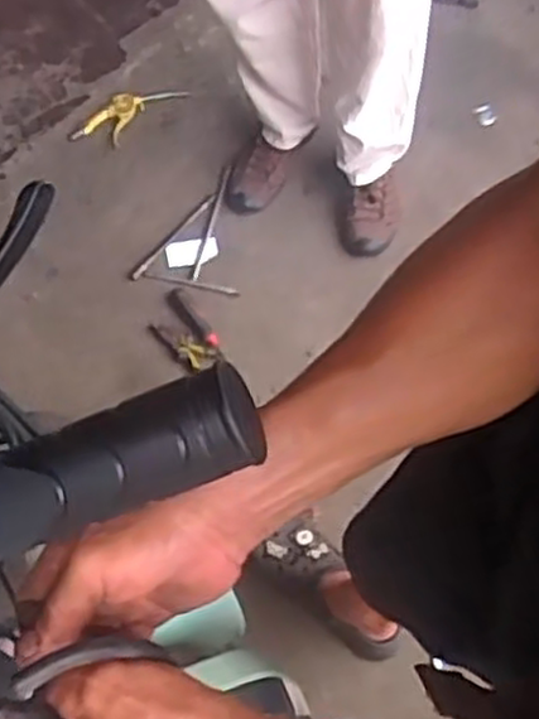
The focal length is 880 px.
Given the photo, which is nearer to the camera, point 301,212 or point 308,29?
point 308,29

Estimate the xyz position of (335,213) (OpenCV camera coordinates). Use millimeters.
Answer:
(113, -256, 1534)

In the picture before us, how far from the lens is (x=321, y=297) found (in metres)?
1.502

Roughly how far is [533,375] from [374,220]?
1.145 m

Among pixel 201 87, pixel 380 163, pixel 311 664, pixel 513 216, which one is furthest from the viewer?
pixel 201 87

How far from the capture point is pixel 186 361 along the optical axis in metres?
1.436

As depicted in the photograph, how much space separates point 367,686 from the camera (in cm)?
126.5

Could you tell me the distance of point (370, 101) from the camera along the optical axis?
139.7cm

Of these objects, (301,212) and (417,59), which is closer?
(417,59)

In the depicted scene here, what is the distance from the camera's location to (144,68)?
1.627 meters

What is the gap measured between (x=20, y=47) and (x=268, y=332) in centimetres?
79.2

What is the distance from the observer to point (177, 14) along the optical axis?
5.621ft

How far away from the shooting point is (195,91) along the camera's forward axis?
1627mm

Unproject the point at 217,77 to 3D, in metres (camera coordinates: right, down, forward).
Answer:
(-0.098, -0.539, 1.638)

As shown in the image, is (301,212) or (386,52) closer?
(386,52)

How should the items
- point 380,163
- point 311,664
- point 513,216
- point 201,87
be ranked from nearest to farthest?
point 513,216 < point 311,664 < point 380,163 < point 201,87

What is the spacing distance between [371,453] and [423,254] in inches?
3.84

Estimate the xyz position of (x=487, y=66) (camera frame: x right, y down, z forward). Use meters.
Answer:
(0.420, -0.569, 1.705)

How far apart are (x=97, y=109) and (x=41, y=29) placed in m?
0.271

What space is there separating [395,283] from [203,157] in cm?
124.2

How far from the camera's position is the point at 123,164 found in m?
1.571

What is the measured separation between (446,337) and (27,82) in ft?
4.800

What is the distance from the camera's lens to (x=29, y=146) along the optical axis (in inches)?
61.18
